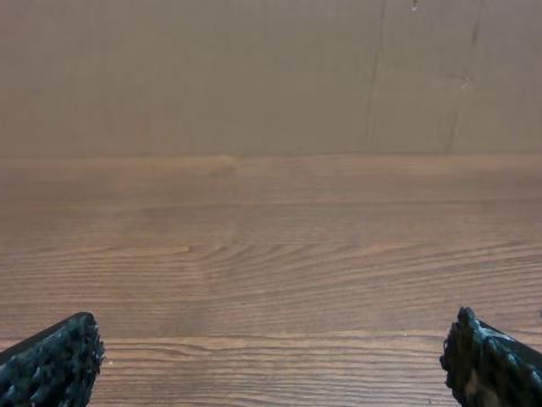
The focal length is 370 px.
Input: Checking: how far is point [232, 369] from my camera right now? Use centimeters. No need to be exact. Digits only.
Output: 27
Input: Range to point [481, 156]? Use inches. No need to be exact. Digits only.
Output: 24
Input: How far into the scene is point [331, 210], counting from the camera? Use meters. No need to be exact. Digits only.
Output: 0.46
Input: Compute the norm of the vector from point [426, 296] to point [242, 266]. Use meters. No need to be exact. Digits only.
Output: 0.18
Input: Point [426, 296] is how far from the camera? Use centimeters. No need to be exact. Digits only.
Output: 33
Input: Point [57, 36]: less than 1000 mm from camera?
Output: Yes.
